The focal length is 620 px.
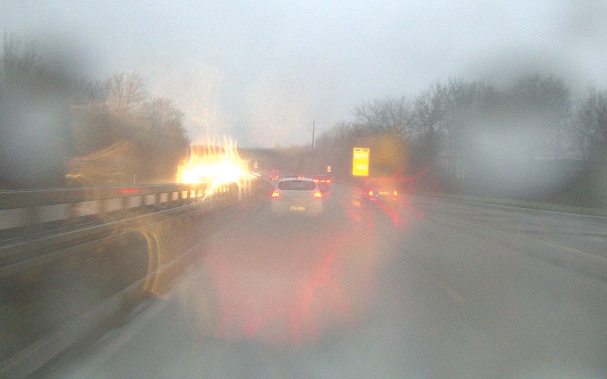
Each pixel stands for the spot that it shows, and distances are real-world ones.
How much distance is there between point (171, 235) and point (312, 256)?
5.37 m

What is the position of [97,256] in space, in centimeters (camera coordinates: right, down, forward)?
(-335, 104, 1017)

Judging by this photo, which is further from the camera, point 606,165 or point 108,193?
point 606,165

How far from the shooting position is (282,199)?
61.2 ft

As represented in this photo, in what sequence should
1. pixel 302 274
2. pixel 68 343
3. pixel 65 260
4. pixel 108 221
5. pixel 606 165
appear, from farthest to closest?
pixel 606 165 > pixel 302 274 > pixel 108 221 > pixel 65 260 > pixel 68 343

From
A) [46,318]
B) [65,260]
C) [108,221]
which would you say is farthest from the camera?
[108,221]

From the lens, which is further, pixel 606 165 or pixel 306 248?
pixel 606 165

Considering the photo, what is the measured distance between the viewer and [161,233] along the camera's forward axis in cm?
1458

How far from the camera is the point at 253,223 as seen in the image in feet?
60.3

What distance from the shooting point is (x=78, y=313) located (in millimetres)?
6599

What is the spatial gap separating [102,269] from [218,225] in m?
8.59

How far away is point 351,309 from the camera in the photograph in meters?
7.14

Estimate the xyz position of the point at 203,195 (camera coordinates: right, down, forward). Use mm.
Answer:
(-3465, 201, 21487)

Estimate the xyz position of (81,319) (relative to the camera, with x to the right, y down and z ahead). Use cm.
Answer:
(-225, 126, 636)

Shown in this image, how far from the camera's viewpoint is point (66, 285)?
808 centimetres

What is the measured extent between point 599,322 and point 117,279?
236 inches

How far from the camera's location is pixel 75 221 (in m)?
9.22

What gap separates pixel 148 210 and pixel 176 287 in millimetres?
4950

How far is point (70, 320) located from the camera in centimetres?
631

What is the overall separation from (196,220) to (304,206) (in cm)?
366

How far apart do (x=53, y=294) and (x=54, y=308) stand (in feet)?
1.90

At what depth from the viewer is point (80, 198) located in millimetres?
8904
